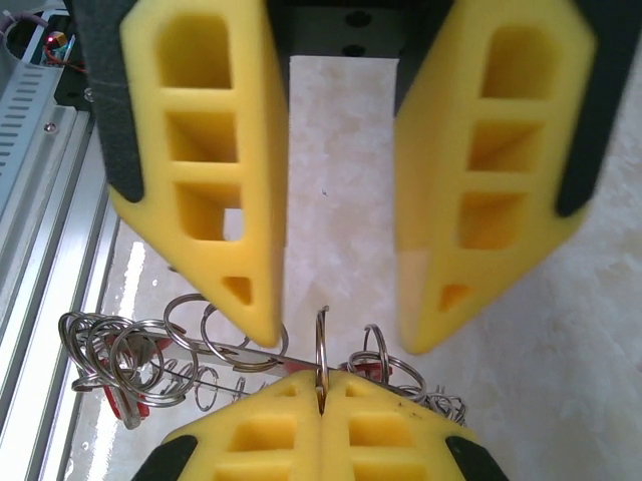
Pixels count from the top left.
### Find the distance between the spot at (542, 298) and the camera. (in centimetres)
35.2 cm.

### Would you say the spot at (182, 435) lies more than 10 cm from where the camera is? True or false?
False.

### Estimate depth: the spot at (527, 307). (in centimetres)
34.6 cm.

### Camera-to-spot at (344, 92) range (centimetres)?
43.6 cm.

